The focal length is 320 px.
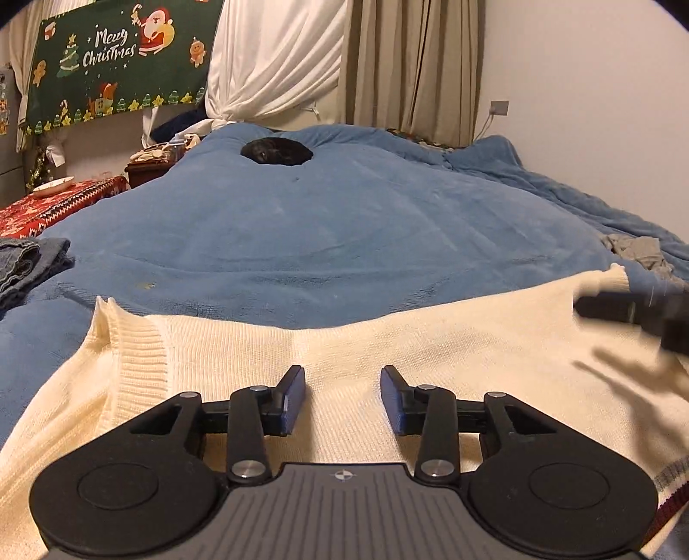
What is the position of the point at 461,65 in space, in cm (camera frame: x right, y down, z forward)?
(70.5, -142.9, 147.1)

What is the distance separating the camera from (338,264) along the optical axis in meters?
0.29

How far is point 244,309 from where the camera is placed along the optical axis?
218 millimetres

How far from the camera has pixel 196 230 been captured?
0.36m

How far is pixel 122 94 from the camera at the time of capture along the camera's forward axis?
130.1cm

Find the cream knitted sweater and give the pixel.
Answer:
(387, 358)

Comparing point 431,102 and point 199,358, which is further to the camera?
point 431,102

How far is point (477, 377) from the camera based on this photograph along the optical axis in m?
0.15

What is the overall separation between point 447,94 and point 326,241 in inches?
71.98

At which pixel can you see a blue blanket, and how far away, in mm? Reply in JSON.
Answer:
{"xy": [335, 223], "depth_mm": 381}

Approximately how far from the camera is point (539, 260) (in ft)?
0.96

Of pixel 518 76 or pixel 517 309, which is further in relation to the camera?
pixel 518 76

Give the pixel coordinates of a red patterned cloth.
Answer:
(55, 207)

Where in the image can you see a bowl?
[54,186]

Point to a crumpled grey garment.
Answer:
[641,254]

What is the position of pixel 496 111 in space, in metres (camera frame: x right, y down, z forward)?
(0.866, -1.085, 1.463)

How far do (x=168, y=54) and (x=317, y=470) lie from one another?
2.17 meters

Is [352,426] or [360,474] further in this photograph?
[352,426]

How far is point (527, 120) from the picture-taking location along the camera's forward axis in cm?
125.2

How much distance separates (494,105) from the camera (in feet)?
4.85

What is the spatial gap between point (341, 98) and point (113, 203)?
59.53 inches

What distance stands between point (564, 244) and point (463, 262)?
166 millimetres
